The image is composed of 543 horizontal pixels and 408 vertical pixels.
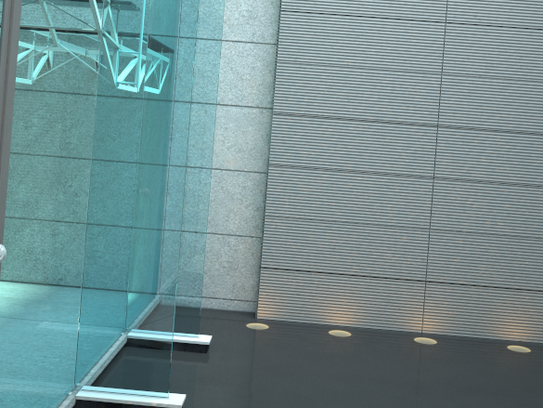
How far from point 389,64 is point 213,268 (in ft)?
5.47

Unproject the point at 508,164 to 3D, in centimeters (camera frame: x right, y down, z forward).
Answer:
(141, -23, 490)

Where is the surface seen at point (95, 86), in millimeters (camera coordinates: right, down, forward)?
(-695, -460, 3214)

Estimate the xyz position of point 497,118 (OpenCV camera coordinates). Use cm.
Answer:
(134, -51, 487)

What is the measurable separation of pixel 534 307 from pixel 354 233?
1151 mm

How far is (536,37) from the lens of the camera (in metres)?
4.82

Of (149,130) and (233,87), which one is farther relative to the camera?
(233,87)

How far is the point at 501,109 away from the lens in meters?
4.87

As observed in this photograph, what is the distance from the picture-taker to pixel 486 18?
15.8ft

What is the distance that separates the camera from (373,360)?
4.36m

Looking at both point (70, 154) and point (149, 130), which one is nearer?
point (70, 154)

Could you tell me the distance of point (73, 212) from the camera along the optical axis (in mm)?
3091

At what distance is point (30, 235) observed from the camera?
2611 mm

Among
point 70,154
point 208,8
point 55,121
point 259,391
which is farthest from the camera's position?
point 208,8

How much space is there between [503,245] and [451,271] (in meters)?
0.35

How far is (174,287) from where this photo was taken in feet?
10.8

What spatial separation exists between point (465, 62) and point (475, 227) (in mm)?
982

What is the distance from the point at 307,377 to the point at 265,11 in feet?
7.53

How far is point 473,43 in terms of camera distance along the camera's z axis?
4.85 meters

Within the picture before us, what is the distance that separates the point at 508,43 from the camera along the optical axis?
4841 millimetres

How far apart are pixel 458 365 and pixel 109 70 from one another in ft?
7.90

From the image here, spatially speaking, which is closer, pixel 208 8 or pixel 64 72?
pixel 64 72

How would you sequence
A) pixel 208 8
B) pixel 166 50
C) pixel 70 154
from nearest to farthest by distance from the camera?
pixel 70 154, pixel 166 50, pixel 208 8
